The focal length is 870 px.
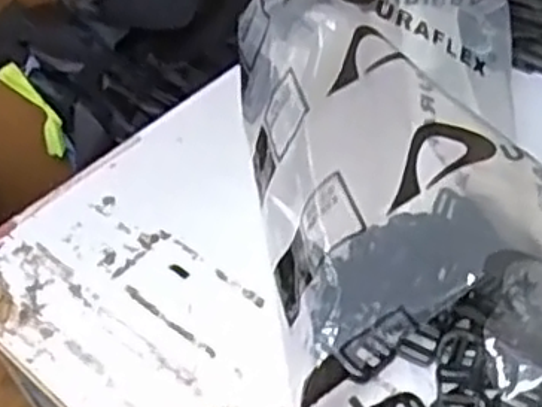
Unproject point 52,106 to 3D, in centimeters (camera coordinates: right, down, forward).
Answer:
(-26.7, -11.9, 109.5)

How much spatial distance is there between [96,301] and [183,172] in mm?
141

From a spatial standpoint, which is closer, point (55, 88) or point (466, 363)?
point (466, 363)

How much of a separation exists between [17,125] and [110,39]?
0.710 ft

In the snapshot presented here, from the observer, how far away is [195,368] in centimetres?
58.9

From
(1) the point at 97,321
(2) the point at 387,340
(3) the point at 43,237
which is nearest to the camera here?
(2) the point at 387,340

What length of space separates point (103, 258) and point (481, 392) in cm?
30.4

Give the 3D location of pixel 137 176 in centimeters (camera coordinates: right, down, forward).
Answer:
(-11.0, -2.2, 72.9)

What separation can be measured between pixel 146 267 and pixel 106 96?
39.8cm

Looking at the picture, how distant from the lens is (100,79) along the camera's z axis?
3.298ft

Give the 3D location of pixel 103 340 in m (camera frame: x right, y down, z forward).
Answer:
(-0.117, 0.096, 0.618)

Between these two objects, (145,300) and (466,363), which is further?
(145,300)

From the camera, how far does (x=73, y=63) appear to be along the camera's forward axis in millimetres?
1038

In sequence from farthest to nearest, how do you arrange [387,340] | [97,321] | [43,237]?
[43,237]
[97,321]
[387,340]

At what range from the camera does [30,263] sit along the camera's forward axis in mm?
682

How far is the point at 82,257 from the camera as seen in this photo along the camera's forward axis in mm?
676

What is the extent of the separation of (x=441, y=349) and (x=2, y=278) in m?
0.335

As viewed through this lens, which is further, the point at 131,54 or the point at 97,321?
the point at 131,54

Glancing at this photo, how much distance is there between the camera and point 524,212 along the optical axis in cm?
61.0

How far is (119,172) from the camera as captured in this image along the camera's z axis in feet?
2.415

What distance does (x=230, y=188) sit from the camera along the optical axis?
721 mm

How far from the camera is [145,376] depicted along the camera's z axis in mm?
593

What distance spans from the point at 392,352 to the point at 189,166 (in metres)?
0.259
